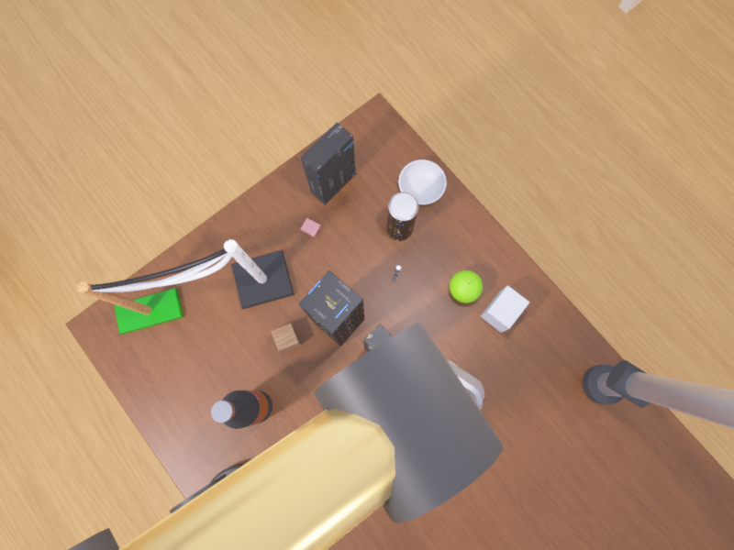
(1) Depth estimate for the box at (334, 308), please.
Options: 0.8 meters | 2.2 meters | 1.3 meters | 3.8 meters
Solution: 0.8 meters
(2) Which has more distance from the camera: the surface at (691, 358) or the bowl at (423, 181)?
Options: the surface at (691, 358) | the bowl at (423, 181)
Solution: the surface at (691, 358)
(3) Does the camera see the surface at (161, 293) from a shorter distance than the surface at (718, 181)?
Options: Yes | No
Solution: Yes
